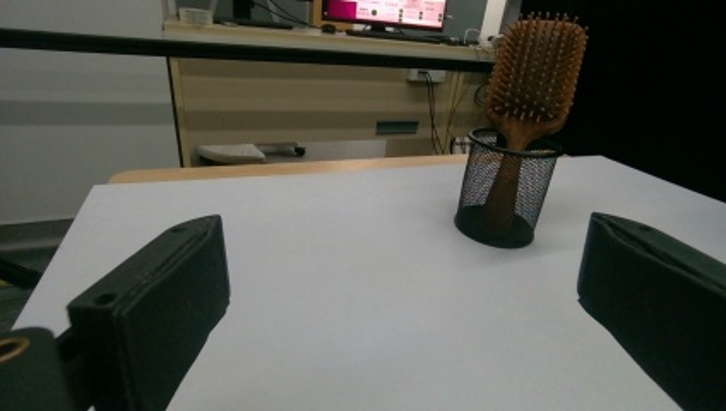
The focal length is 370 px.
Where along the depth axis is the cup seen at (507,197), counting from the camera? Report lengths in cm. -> Roughly 34.4 cm.
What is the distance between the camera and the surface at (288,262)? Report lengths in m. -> Roughly 0.308 m.
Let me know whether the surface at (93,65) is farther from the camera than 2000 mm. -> No.
